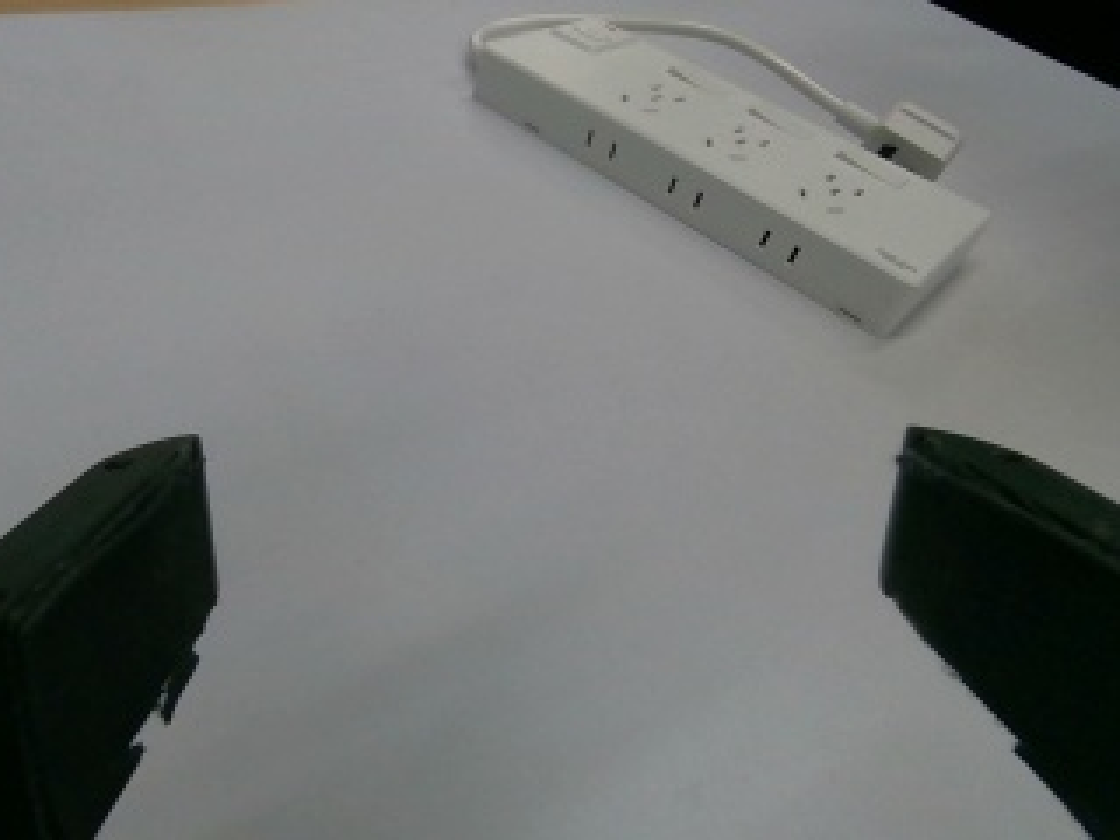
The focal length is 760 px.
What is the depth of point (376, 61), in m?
0.372
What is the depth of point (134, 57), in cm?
33.9
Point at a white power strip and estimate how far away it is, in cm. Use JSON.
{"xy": [852, 229], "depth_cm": 27.6}
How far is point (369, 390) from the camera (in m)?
0.218
